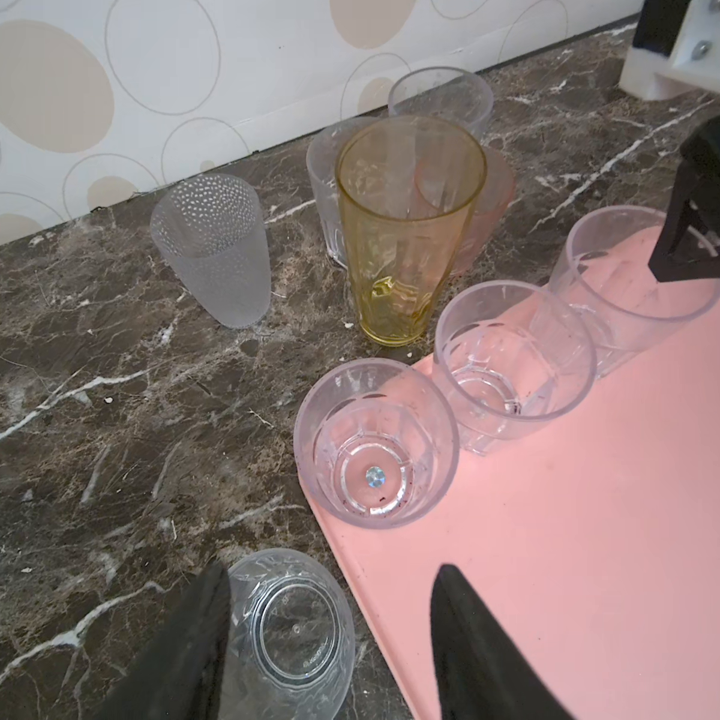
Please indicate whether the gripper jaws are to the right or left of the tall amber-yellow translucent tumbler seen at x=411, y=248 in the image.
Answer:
left
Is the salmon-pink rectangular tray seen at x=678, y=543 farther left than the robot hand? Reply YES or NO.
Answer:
NO
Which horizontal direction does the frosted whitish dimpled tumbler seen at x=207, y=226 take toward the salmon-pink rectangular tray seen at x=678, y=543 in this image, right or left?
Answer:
right
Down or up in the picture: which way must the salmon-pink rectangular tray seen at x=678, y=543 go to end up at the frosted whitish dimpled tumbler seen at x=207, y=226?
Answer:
up
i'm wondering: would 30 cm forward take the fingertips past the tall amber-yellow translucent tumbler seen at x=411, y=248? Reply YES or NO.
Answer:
YES
